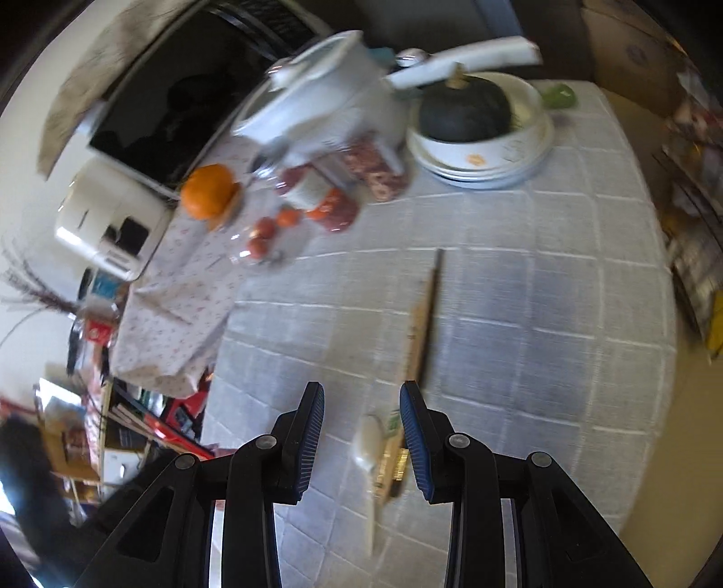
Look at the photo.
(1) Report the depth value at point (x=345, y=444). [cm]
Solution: 27.2
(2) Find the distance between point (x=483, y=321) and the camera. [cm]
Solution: 23.2
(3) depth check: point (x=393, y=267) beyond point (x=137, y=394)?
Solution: no
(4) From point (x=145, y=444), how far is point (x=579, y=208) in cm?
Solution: 138.6
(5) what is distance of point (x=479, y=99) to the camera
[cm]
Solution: 17.7
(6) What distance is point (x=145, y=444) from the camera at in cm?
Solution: 78.1
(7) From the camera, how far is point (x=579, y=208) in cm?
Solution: 19.6
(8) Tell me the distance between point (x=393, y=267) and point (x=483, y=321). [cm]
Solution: 11.6
